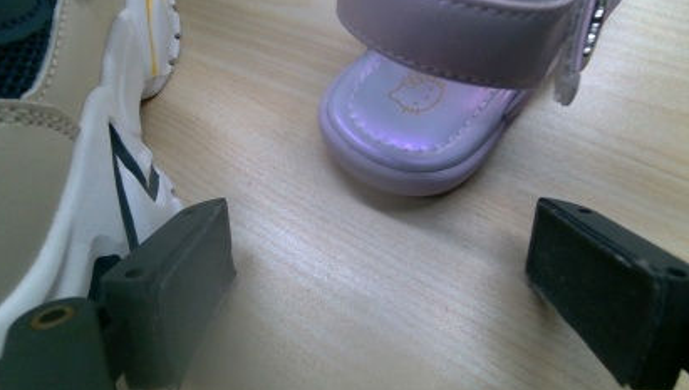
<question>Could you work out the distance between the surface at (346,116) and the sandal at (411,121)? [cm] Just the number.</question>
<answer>2.0</answer>
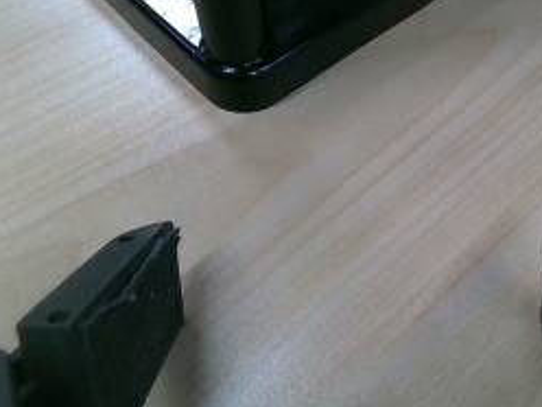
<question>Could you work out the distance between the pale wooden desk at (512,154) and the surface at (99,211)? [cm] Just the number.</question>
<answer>10.6</answer>
